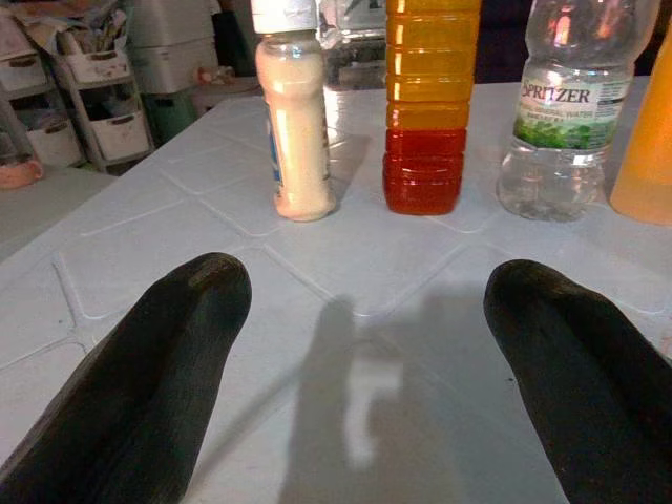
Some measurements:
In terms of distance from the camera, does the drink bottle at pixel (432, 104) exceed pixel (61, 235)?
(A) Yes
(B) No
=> (B)
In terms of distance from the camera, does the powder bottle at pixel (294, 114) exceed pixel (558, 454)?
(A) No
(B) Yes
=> (B)
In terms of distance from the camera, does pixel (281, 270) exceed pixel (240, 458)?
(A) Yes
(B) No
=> (A)
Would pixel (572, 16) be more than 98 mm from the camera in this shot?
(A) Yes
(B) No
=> (A)
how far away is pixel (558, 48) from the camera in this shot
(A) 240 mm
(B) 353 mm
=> (A)
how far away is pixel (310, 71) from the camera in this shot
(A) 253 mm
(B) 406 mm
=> (A)
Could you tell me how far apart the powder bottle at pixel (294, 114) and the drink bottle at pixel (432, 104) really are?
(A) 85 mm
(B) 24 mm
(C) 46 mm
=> (A)
